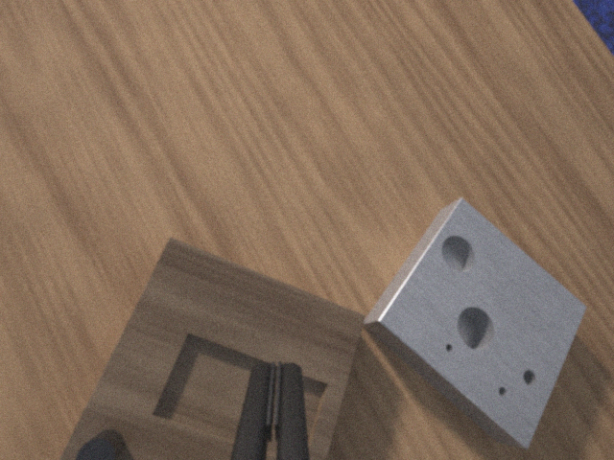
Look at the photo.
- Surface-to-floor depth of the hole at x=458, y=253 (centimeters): 1.1
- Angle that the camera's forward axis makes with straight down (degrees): 24
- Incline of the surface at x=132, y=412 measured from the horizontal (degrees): 0
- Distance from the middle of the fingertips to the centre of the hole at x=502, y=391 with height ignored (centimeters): 15.4
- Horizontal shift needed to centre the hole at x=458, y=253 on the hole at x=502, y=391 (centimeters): 8.4
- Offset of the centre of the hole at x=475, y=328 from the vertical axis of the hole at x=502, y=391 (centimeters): 3.8
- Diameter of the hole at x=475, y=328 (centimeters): 2.5
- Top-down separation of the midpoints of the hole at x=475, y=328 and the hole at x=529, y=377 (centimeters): 4.4
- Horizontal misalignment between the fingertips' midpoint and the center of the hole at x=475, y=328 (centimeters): 14.2
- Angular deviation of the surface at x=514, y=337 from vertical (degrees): 90
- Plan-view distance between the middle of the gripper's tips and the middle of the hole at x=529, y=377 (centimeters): 17.4
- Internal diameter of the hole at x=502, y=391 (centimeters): 0.5
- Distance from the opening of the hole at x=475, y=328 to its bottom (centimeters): 1.7
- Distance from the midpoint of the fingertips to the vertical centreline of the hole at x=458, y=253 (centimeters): 15.1
